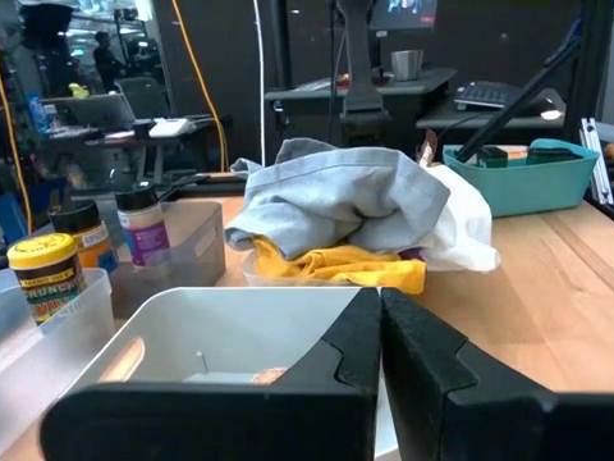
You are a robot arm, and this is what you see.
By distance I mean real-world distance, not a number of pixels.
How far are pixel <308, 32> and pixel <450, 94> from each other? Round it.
52 in

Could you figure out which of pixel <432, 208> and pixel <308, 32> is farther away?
pixel <308, 32>

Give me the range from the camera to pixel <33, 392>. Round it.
13 in

